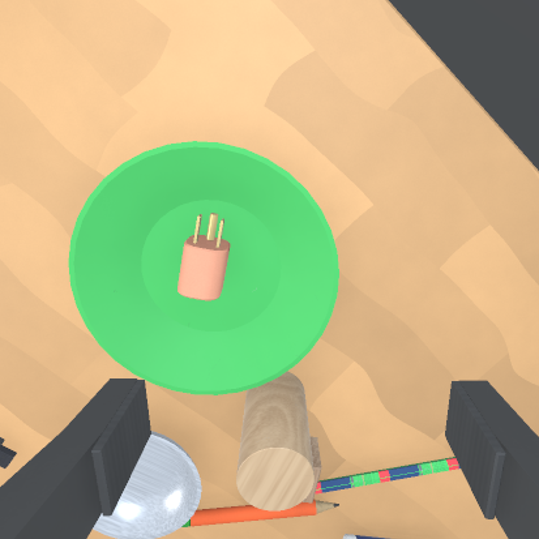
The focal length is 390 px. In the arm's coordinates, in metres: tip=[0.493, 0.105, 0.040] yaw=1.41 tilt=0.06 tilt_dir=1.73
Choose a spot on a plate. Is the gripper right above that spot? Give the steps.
Plate: at (259, 282)
Spot straight below the gripper: (287, 281)
Error right in the image ≈ -0.018 m
Error up in the image ≈ -0.001 m
Image right, in the arm's axes = (cos(yaw), sin(yaw)) = (cos(1.41), sin(1.41)) = (0.160, 0.987)
Image up, in the arm's axes = (-sin(yaw), cos(yaw)) = (-0.987, 0.160)
Move = error right × image right + error up × image up = -0.018 × (0.160, 0.987) + (-0.001) × (-0.987, 0.160) = (-0.002, -0.018) m
Target = tip + move = (0.493, 0.105) + (-0.002, -0.018) = (0.491, 0.087) m
Length of the move = √((-0.002)² + (-0.018)²) = 0.018 m
Lined up (within 0.02 m)? 0.018 < 0.02, so yes
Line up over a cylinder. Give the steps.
Cylinder: at (276, 445)
Spot straight below the gripper: (287, 281)
Error right in the image ≈ -0.008 m
Error up in the image ≈ -0.066 m
Image right, in the arm's axes = (cos(yaw), sin(yaw)) = (cos(1.41), sin(1.41)) = (0.160, 0.987)
Image up, in the arm's axes = (-sin(yaw), cos(yaw)) = (-0.987, 0.160)
Move = error right × image right + error up × image up = -0.008 × (0.160, 0.987) + (-0.066) × (-0.987, 0.160) = (0.064, -0.018) m
Target = tip + move = (0.493, 0.105) + (0.064, -0.018) = (0.557, 0.087) m
Length of the move = √(0.064² + (-0.018)²) = 0.066 m
Lined up to begin with (within 0.02 m)? 0.066 ≥ 0.02, so no
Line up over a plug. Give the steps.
Plug: at (204, 262)
Spot straight below the gripper: (287, 281)
Error right in the image ≈ -0.046 m
Error up in the image ≈ 0.022 m
Image right, in the arm's axes = (cos(yaw), sin(yaw)) = (cos(1.41), sin(1.41)) = (0.160, 0.987)
Image up, in the arm's axes = (-sin(yaw), cos(yaw)) = (-0.987, 0.160)
Move = error right × image right + error up × image up = -0.046 × (0.160, 0.987) + 0.022 × (-0.987, 0.160) = (-0.029, -0.042) m
Target = tip + move = (0.493, 0.105) + (-0.029, -0.042) = (0.464, 0.063) m
Length of the move = √((-0.029)² + (-0.042)²) = 0.051 m
Lined up to begin with (within 0.02 m)? 0.051 ≥ 0.02, so no
